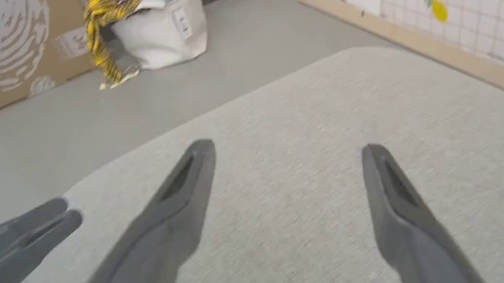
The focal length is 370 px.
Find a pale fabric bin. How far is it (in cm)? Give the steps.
Position in the image: (161, 34)
Endpoints: (127, 51), (205, 18)
Size in the image = sqrt((205 - 127)**2 + (51 - 18)**2) = 85 px
Physical size ~ 32.5 cm
Depth = focal length * physical size / size in the image = 370 * 32.5 / 85 = 141.5 cm
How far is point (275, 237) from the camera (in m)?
0.30
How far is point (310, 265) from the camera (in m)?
0.27
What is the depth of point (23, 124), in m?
1.36
